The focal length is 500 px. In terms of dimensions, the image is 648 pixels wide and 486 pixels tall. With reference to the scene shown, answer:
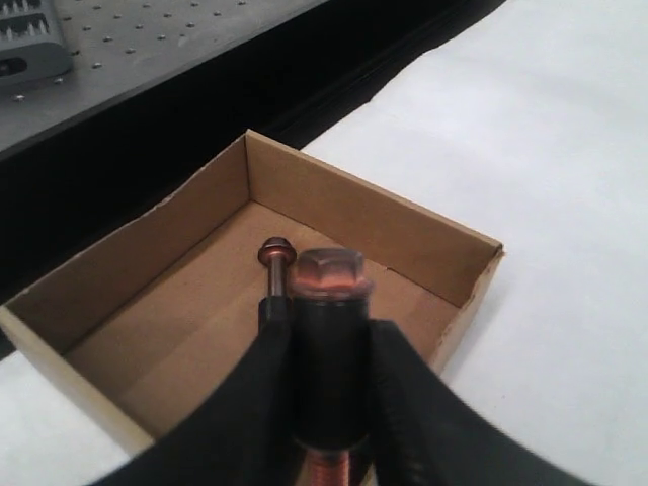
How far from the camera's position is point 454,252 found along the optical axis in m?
0.231

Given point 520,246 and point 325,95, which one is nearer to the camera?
point 520,246

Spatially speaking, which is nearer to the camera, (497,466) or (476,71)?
(497,466)

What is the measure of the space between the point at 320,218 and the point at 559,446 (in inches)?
5.94

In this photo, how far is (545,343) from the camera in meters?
0.237

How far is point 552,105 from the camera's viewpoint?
37.5cm

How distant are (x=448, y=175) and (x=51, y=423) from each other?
24.8 centimetres

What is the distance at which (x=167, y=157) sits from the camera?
329 millimetres

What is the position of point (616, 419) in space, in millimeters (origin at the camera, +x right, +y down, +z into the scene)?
(123, 84, 213)

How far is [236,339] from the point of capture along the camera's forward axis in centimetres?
23.4

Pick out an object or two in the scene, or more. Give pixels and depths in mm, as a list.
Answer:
- cardboard box (377, 208): 244 mm

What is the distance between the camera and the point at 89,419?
0.680 feet

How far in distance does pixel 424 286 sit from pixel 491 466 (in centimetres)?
19.4

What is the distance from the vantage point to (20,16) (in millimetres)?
299

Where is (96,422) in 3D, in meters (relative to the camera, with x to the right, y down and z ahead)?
(-0.092, 0.081, 0.203)

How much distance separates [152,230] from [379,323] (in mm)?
156

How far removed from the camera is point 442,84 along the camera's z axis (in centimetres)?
39.3

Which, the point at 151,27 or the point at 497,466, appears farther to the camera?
the point at 151,27
